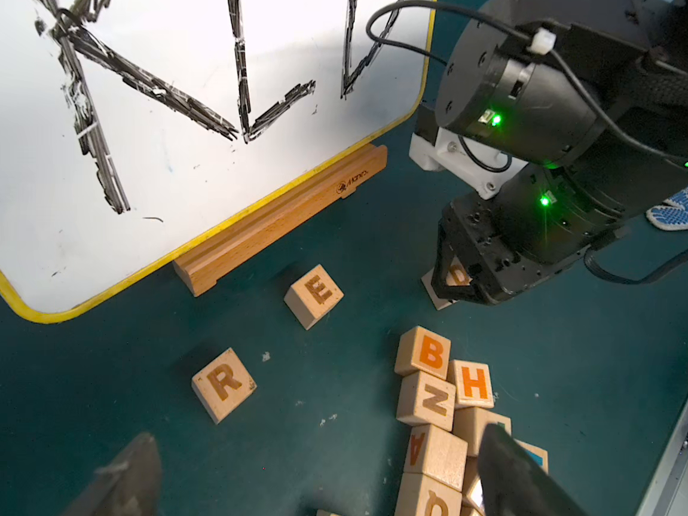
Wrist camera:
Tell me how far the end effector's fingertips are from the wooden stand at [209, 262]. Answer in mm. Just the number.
171
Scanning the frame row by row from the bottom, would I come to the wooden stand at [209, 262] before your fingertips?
no
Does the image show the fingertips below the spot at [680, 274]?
yes
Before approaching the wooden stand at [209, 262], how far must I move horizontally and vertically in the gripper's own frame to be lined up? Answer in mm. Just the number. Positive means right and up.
[-67, -59]
